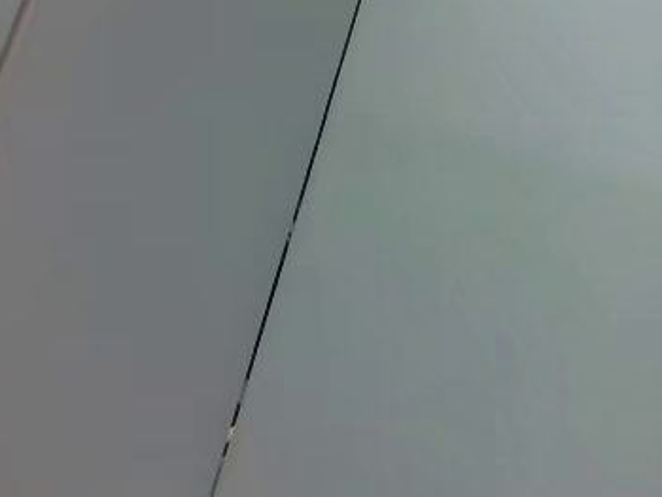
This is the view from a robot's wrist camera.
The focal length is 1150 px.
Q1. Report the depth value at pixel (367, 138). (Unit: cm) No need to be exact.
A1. About 99 cm.

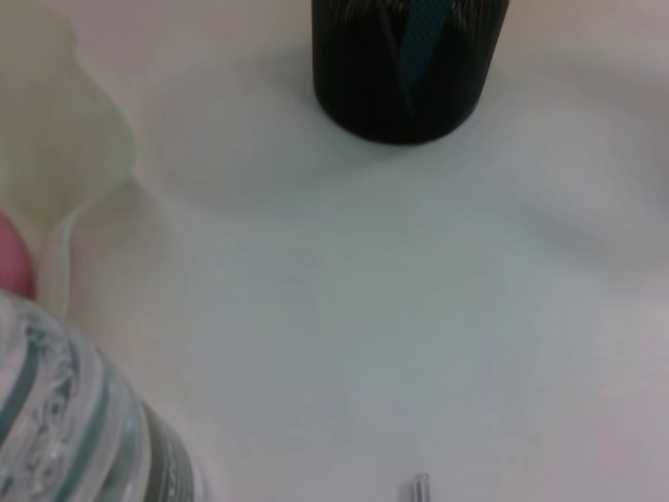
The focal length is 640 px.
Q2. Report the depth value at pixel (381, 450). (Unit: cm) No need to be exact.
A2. About 23 cm.

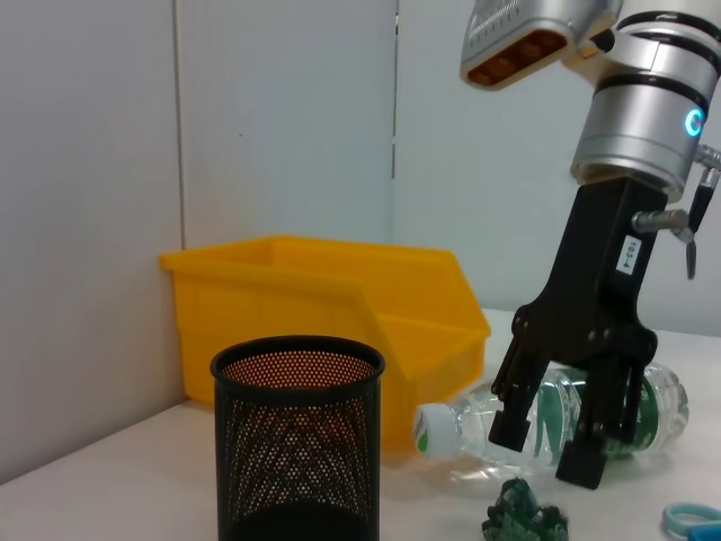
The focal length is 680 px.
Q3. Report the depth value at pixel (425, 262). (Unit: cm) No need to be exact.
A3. About 56 cm.

